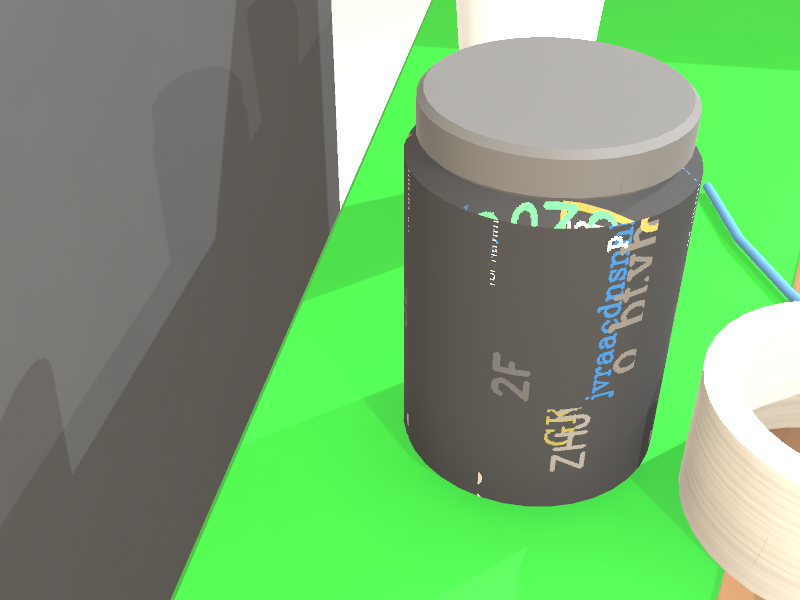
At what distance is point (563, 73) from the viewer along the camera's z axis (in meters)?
0.292

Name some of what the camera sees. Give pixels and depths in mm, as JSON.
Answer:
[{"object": "jar", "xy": [543, 262], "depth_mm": 268}]

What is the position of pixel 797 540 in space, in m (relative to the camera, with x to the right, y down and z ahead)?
(0.110, 0.067, 0.280)

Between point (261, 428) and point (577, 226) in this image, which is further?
point (261, 428)

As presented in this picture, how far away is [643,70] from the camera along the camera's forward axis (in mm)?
294

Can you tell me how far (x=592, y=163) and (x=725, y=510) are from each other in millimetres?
117

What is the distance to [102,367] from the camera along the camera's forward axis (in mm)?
519

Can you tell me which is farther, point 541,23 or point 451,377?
point 541,23

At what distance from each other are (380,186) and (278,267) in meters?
0.350

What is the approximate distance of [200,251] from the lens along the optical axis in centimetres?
64.7

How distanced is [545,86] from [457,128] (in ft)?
0.119

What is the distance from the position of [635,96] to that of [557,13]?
143 millimetres

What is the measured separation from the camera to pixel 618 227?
26.3 cm

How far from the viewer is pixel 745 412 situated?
0.963 feet

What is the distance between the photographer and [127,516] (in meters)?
0.571

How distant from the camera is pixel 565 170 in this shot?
25.5 cm

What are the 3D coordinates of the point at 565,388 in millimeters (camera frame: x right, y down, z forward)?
(48, 26, 293)
